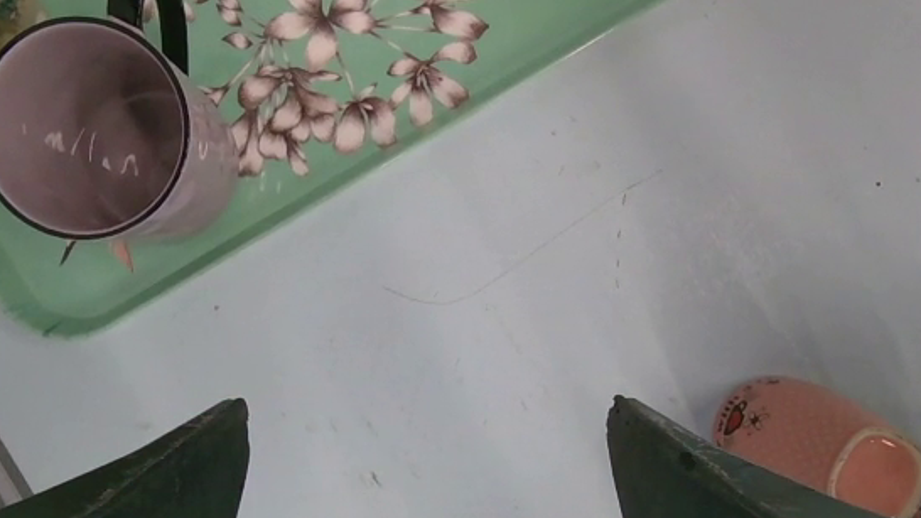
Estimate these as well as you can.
> With fingertips that can travel 50 cm in a straight line, would the gripper manage to reach the upright lilac mug @ 102,129?
Yes
> Direction check: does moving the pink mug @ 818,441 to the upright lilac mug @ 102,129 mean going left or right in the image?
Left
> Up or down: where is the pink mug @ 818,441 in the image relative to the upright lilac mug @ 102,129?
Down
